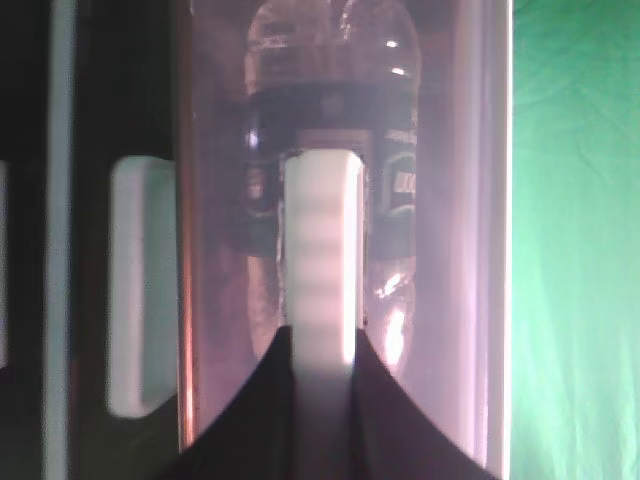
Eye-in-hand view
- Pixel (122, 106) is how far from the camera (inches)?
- 8.8 inches
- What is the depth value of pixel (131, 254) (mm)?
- 204 millimetres
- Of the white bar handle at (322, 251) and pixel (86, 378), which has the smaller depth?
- The white bar handle at (322, 251)
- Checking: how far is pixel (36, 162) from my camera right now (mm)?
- 234 millimetres
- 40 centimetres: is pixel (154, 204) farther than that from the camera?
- Nope
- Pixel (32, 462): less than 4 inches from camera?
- Nope
